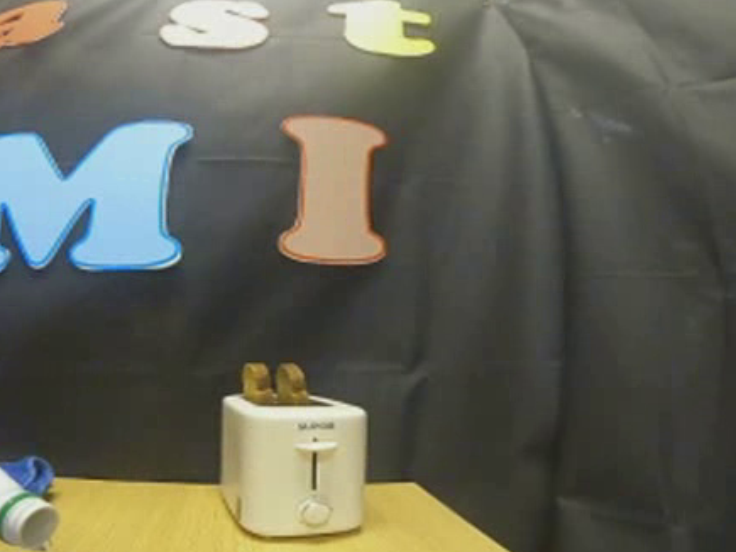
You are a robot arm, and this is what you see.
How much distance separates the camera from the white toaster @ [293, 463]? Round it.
Roughly 0.45 metres.

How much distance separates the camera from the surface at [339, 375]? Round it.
Roughly 0.72 metres.

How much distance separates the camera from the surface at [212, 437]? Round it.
Roughly 0.66 metres.

